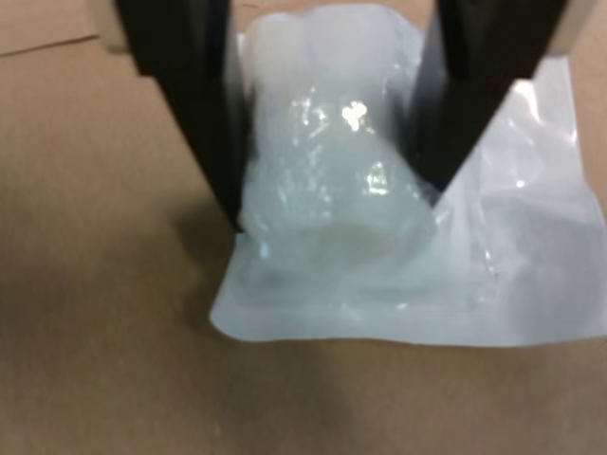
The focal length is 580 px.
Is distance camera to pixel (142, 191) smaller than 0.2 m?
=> Yes
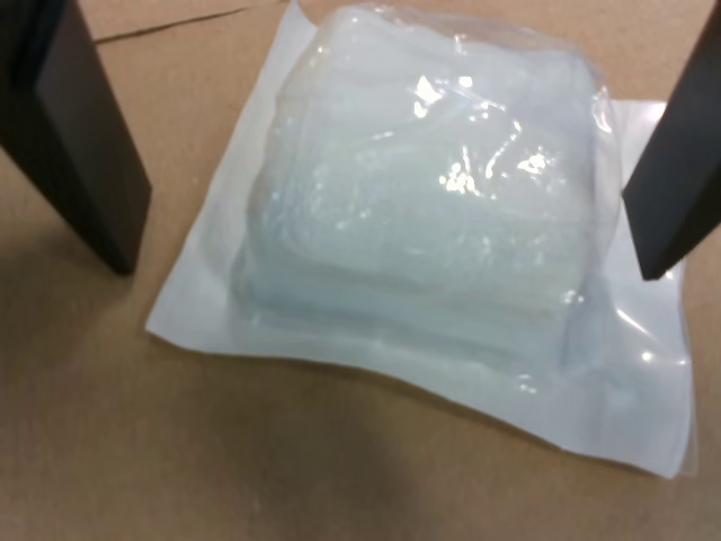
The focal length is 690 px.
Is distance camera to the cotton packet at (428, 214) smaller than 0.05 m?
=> No
